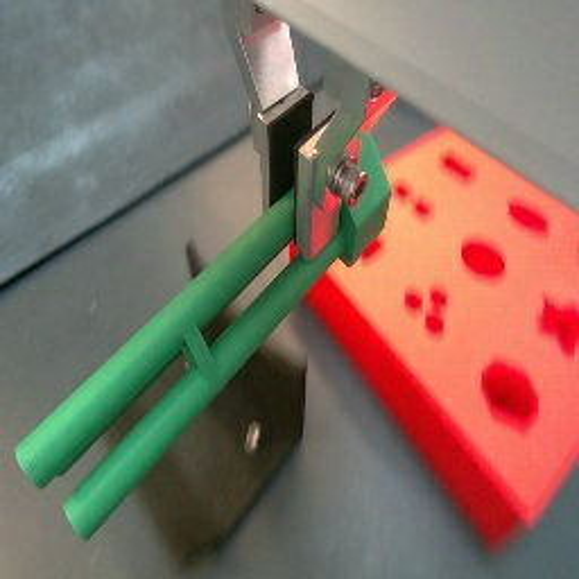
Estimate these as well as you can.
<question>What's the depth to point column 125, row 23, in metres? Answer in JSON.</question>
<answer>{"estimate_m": 0.421}</answer>
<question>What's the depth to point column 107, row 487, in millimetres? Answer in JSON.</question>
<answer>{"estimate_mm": 128}</answer>
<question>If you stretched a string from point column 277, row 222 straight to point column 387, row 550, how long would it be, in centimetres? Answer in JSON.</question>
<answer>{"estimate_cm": 18.0}</answer>
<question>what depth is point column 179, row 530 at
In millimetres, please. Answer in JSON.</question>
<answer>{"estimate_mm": 208}</answer>
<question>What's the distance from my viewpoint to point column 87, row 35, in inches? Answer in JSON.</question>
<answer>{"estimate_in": 15.7}</answer>
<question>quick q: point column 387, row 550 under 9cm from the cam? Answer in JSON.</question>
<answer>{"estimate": false}</answer>
